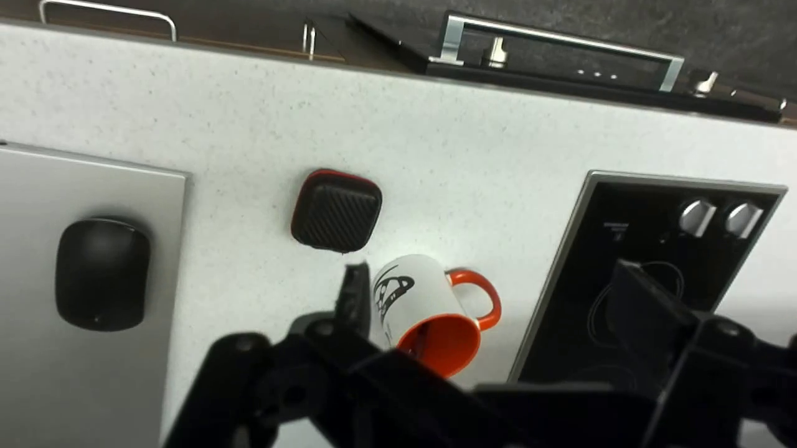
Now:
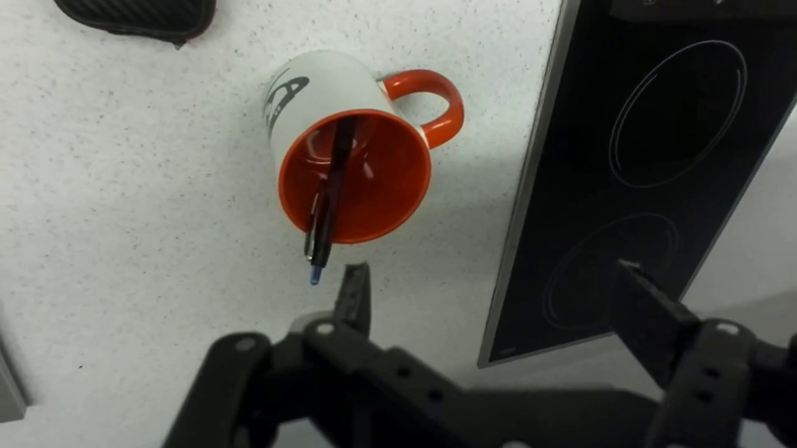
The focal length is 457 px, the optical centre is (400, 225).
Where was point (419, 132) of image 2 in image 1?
[476, 323]
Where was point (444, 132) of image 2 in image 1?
[489, 322]
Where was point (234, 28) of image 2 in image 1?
[371, 241]
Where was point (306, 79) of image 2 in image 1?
[412, 280]
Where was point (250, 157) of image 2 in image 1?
hidden
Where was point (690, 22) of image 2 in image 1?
[643, 251]
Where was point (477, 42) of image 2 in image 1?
[509, 254]
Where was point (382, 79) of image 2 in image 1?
[449, 272]
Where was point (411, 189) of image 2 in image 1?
[465, 352]
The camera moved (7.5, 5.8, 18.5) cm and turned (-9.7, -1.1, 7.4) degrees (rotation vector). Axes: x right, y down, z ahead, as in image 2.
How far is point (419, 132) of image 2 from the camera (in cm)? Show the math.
Same point in image 1: (476, 323)
Lens distortion: small
Without the rotation = (476, 323) rotated by (9.7, 1.1, -7.4) degrees = (490, 234)
Parallax in y = 234 - 132 = 102 px
Pixels from centre = 234 - 225 = 9 px
Depth = (focal length * move down - pixels from centre * move ahead) / parallax = (457 * 5.8 - 9 * 18.5) / 102 = (2650.6 - 166.5) / 102 = 2484.1 / 102 = 24.4 cm
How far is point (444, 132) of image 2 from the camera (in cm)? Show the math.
Same point in image 1: (489, 322)
Lens distortion: small
Without the rotation = (489, 322) rotated by (9.7, 1.1, -7.4) degrees = (503, 231)
Parallax in y = 231 - 132 = 99 px
Pixels from centre = 231 - 225 = 6 px
Depth = (focal length * move down - pixels from centre * move ahead) / parallax = (457 * 5.8 - 6 * 18.5) / 99 = (2650.6 - 111) / 99 = 2539.6 / 99 = 25.7 cm
